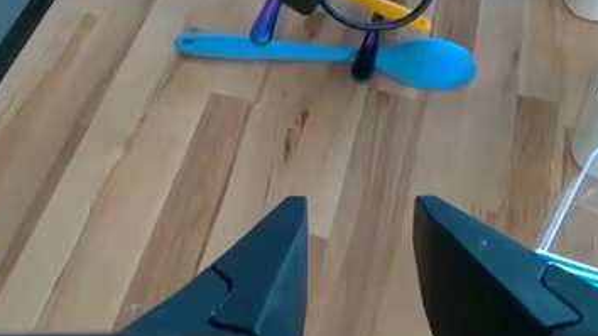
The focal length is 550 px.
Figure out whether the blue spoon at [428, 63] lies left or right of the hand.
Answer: right
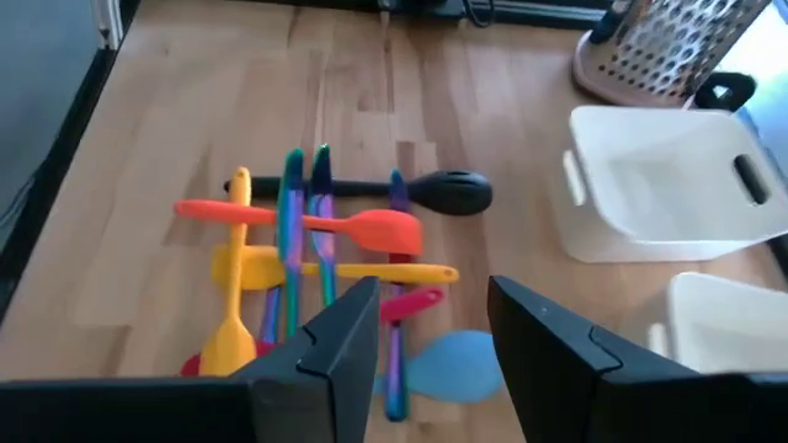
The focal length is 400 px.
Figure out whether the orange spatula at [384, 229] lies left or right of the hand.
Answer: left
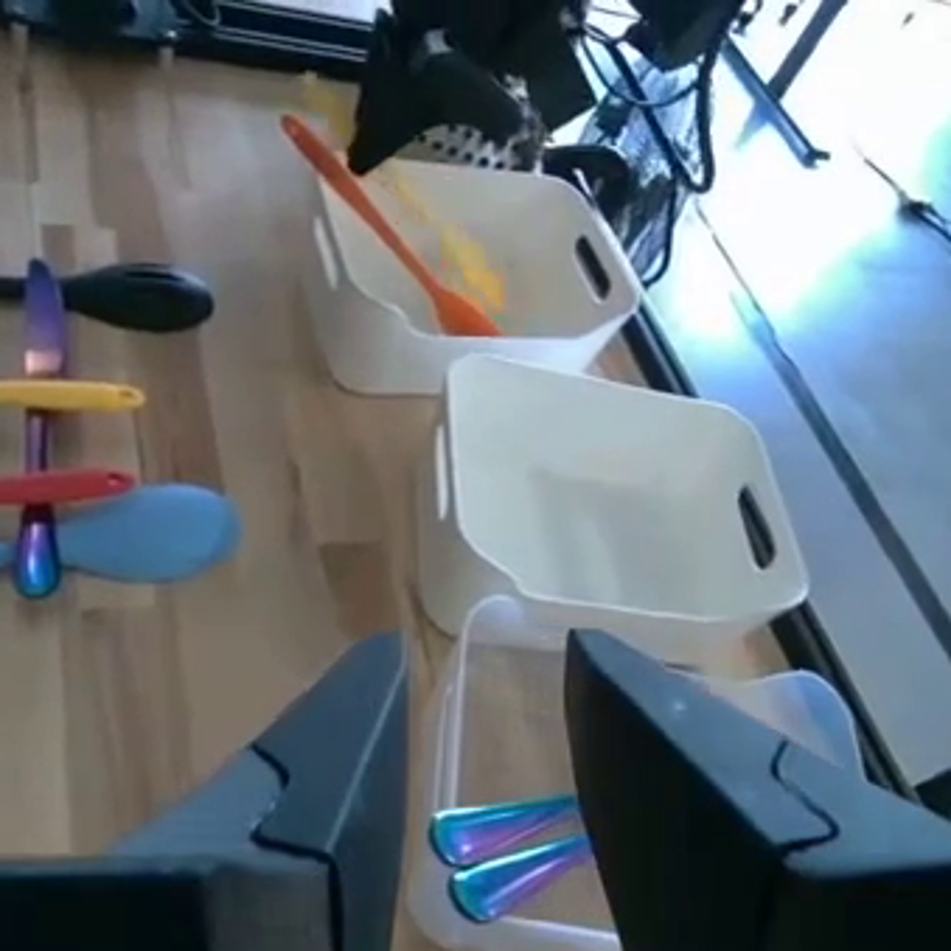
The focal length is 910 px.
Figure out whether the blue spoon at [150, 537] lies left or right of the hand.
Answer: left
